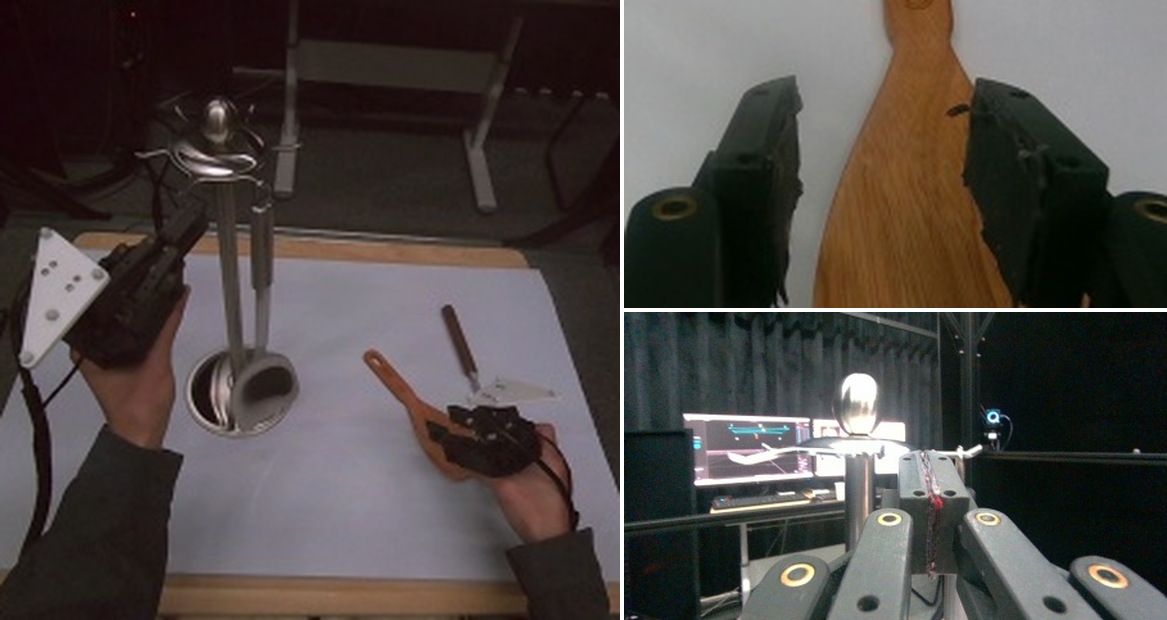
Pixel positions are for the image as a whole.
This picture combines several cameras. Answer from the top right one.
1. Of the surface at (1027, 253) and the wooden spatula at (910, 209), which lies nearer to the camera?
The surface at (1027, 253).
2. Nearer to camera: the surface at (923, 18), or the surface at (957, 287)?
The surface at (957, 287).
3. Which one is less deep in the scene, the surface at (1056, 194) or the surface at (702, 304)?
The surface at (702, 304).
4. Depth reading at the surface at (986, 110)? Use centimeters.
9.9 centimetres.
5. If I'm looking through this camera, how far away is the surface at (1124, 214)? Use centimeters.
7.5 centimetres.
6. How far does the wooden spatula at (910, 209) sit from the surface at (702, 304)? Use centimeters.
10.8 centimetres.
